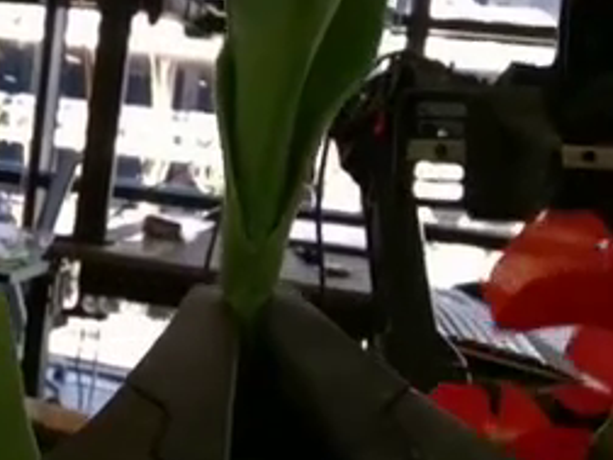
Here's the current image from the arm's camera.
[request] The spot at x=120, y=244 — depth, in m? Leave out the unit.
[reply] 1.06
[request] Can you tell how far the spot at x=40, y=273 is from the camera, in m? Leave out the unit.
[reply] 1.91
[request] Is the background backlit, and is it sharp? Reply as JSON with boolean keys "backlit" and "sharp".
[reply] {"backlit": true, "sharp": false}
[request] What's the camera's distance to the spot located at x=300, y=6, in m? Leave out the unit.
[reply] 0.09
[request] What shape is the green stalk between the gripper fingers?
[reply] Narrow at the bottom, widening upward.
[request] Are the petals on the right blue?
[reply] No, they're red.
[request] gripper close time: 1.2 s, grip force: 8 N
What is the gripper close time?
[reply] 1.2 s
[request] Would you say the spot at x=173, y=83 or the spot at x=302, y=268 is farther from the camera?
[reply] spot at x=173, y=83
